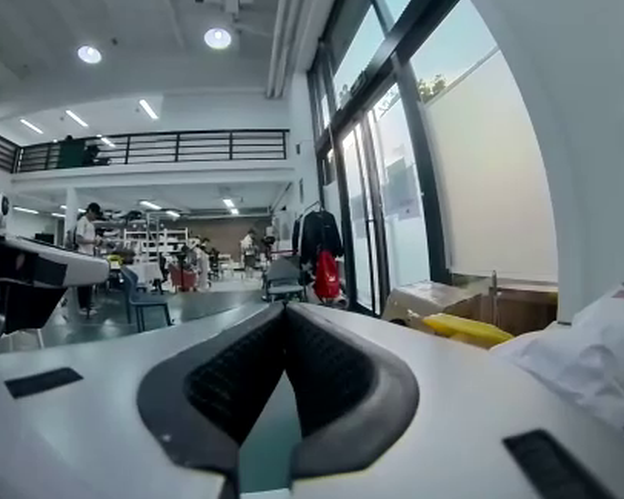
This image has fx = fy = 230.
Operator: What's the depth of the railed gallery at (x=149, y=149) in this frame?
Robot: 4.1 m
Operator: Is the spot at (x=354, y=300) or is the spot at (x=268, y=157) the farther one from the camera?
Robot: The spot at (x=268, y=157)
Operator: From the camera, how far is the spot at (x=352, y=33)?
Robot: 2.1 m
Operator: Would you say the spot at (x=123, y=151) sits under 8 m away from the camera? (yes/no)
Robot: Yes
Operator: Can you tell how far the spot at (x=318, y=169) is from the camera?
Robot: 4.0 m
